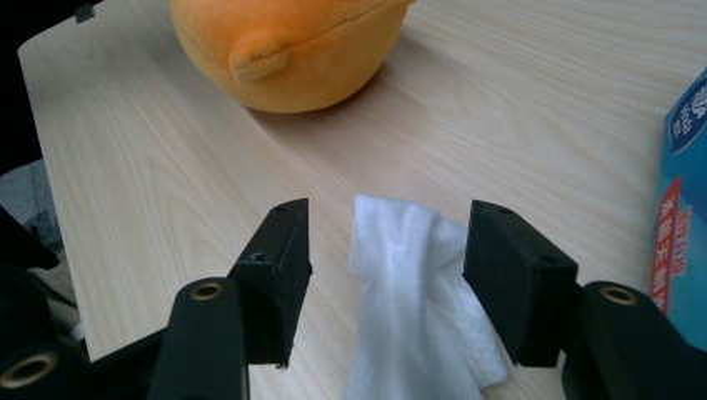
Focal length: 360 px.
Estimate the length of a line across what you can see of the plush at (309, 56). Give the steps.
Actual size ≈ 10.8 cm
Opposite edges: (189, 56), (384, 56)
Size in the image = 384 − 189 = 195 px
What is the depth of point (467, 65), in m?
0.23
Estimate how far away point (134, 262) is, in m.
0.20
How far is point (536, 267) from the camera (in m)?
0.07
